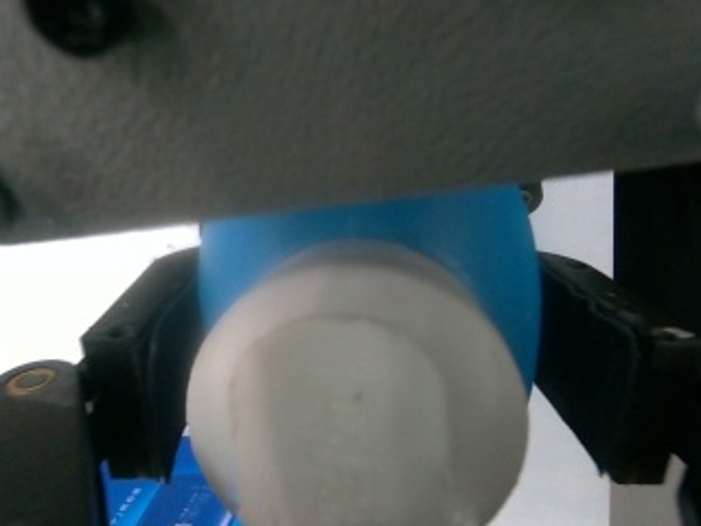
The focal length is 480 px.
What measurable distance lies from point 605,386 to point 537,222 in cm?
23.1

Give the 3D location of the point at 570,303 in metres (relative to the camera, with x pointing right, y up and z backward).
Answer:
(0.040, -0.007, -0.088)

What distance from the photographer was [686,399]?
2.78 inches

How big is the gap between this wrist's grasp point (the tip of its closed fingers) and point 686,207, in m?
0.361

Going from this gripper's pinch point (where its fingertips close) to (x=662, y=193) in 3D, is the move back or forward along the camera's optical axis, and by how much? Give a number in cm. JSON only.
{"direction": "forward", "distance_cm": 26.6}

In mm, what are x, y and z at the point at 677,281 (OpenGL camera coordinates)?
(247, -14, -374)

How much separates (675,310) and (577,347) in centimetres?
36.0

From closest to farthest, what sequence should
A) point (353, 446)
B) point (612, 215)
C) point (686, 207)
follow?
point (353, 446) < point (612, 215) < point (686, 207)

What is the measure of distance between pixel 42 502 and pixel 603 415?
0.077 m

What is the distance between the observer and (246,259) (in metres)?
0.078

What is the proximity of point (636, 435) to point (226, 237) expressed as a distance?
71 mm

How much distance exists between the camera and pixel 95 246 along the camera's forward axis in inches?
13.14

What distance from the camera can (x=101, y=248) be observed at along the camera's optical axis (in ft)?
1.095

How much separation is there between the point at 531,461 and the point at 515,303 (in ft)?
1.015

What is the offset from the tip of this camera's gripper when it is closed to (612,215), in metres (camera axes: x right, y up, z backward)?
(0.148, 0.035, -0.169)

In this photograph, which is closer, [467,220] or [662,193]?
[467,220]

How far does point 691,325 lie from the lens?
1.237ft

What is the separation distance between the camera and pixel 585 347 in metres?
0.082

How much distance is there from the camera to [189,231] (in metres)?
0.320

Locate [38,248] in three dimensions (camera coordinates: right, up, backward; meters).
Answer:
(-0.236, 0.011, -0.342)

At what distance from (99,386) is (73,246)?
31.7cm

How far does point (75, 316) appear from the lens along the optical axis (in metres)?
0.356

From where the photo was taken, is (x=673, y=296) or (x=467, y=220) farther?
(x=673, y=296)

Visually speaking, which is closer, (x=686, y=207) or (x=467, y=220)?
(x=467, y=220)

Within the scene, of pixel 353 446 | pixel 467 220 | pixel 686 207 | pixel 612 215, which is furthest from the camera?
pixel 686 207

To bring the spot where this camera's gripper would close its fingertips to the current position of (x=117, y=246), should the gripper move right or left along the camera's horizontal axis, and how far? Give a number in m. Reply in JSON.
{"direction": "left", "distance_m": 0.170}

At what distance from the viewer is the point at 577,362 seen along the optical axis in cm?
8.5
